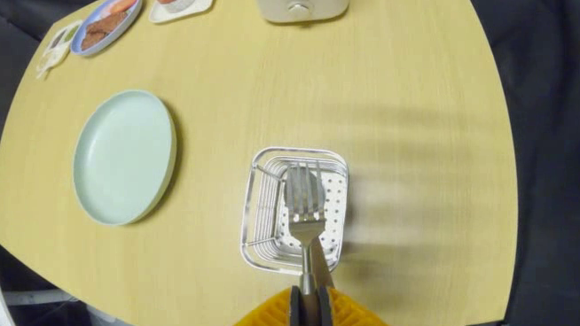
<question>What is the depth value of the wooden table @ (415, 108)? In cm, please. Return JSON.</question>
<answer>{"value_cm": 31.3}</answer>
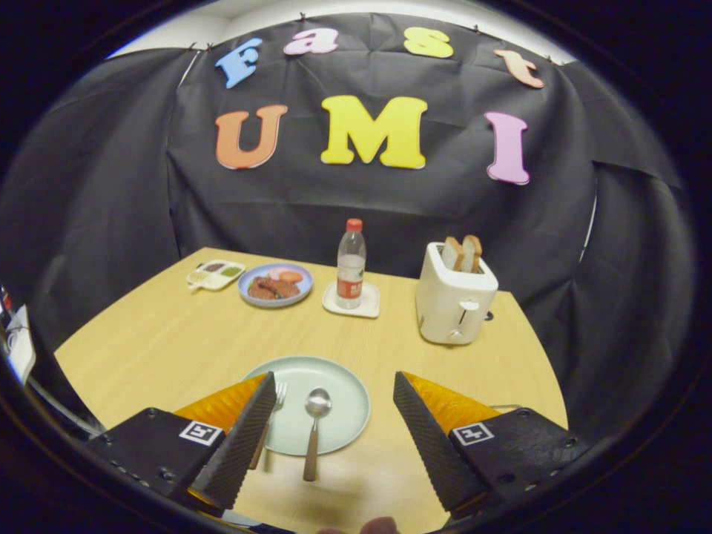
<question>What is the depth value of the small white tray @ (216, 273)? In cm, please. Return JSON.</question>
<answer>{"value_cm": 64.1}</answer>
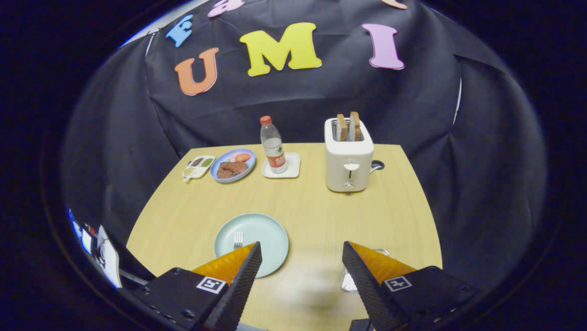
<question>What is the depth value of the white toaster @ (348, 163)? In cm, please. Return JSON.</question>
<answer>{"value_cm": 39.1}</answer>
